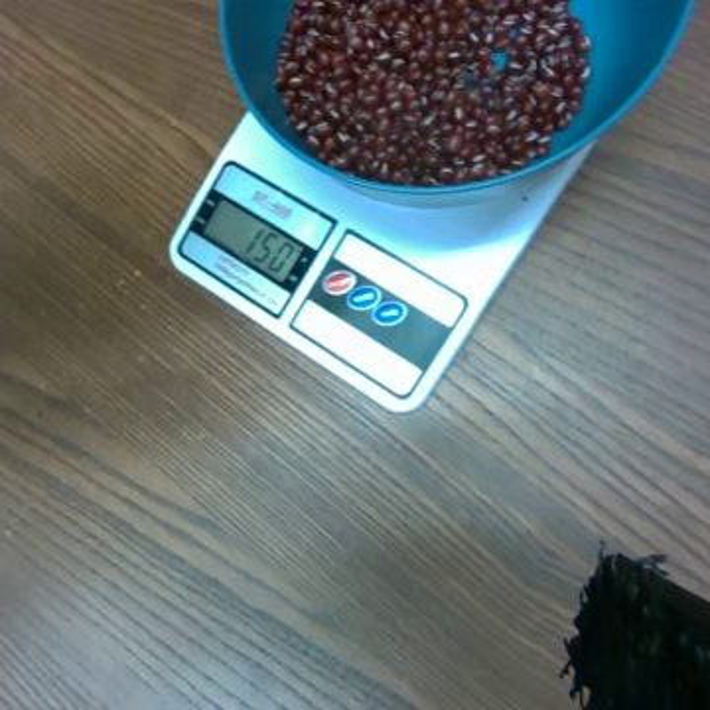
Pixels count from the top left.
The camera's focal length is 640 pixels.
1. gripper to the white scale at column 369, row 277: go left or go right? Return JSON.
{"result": "right"}
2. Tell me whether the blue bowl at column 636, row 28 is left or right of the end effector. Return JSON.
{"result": "right"}
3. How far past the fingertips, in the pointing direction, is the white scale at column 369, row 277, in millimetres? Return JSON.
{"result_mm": 221}
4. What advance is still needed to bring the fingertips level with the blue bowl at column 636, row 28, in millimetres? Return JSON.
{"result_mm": 202}
